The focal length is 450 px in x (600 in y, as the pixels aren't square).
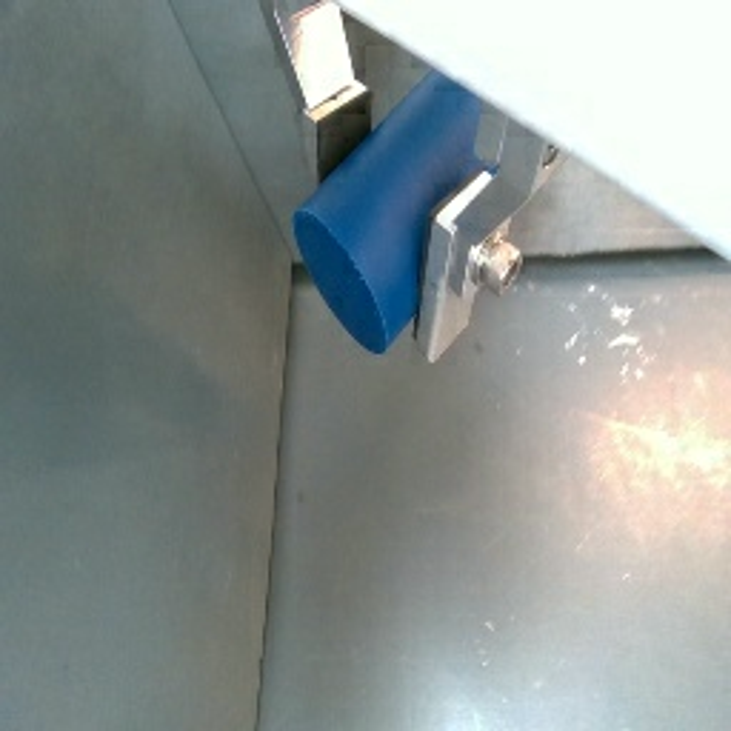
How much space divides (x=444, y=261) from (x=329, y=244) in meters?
0.033

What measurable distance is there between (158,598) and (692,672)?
189 mm

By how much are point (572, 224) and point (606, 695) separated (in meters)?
0.174

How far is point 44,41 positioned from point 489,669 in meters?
0.241

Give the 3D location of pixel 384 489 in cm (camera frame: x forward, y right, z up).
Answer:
(19.7, 1.2, -4.0)

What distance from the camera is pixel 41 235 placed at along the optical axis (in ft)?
0.470

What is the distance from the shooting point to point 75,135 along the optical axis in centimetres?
16.4

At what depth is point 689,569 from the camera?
0.179 meters

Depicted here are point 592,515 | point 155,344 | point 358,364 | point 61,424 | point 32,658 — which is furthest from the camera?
point 358,364

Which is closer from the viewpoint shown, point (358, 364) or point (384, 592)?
point (384, 592)

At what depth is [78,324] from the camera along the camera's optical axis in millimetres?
145

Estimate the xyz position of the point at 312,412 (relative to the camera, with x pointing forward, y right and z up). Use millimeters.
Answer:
(216, -21, -16)

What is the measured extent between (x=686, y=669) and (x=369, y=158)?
7.02 inches

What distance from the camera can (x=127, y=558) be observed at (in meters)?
0.135

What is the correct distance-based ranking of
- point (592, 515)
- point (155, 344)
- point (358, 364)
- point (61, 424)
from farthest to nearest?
point (358, 364)
point (592, 515)
point (155, 344)
point (61, 424)

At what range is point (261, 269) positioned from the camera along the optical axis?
226mm

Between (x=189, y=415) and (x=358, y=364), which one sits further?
(x=358, y=364)

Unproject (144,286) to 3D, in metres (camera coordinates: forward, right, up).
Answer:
(0.169, -0.081, 0.023)

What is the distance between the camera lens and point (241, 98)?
0.239 metres

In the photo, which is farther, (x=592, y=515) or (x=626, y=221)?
(x=626, y=221)

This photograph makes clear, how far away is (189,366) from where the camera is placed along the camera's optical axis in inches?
6.88

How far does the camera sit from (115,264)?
0.162m

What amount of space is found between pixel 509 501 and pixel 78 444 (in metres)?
0.164
